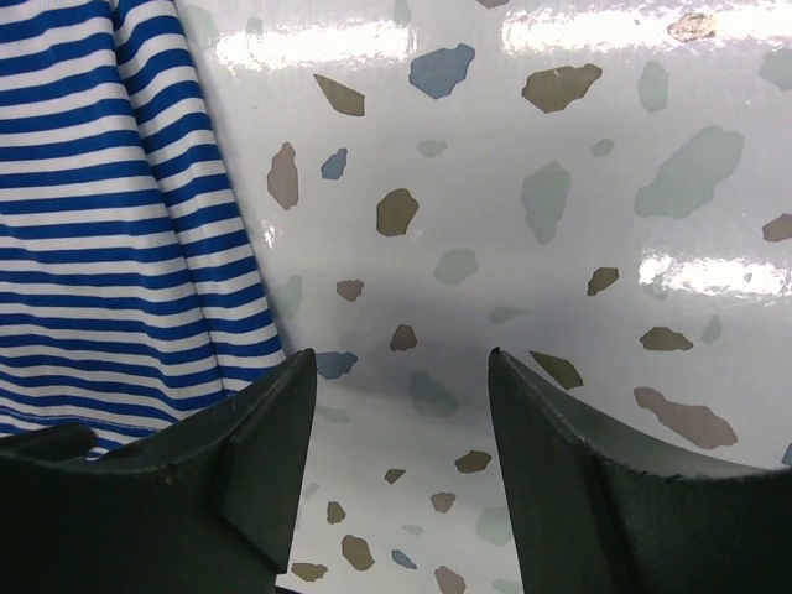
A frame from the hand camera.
1. Tell me the along-axis distance from the gripper's tips to the hem @ [136, 223].
About 5 cm along the axis.
2. So is the hem @ [136, 223] left of the fingers, or right of them?
My answer: left.
